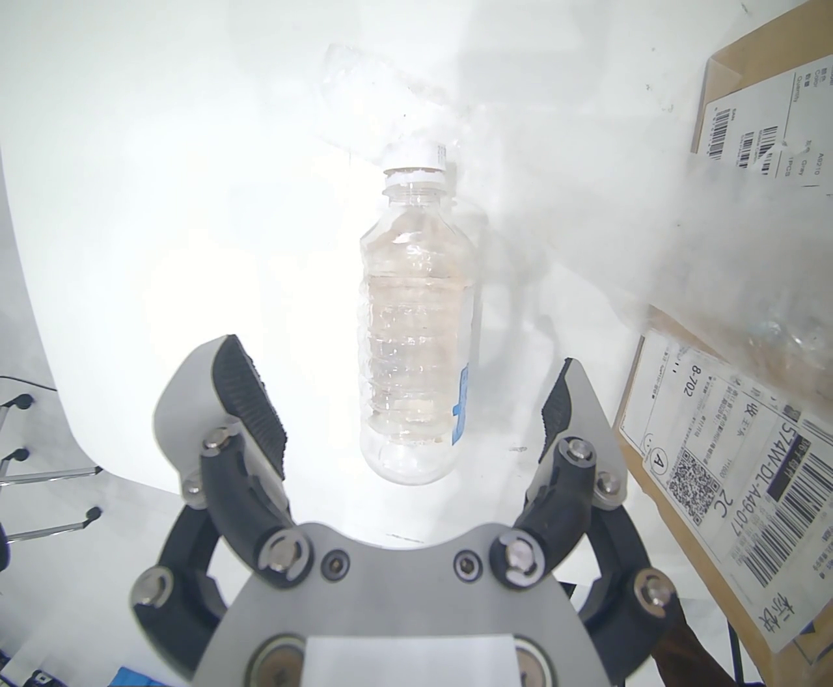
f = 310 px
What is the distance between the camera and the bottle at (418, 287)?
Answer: 142 millimetres
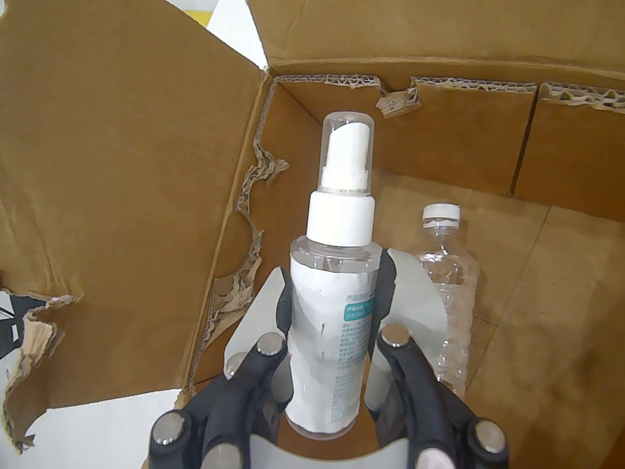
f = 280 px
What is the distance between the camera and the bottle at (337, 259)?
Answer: 108 millimetres
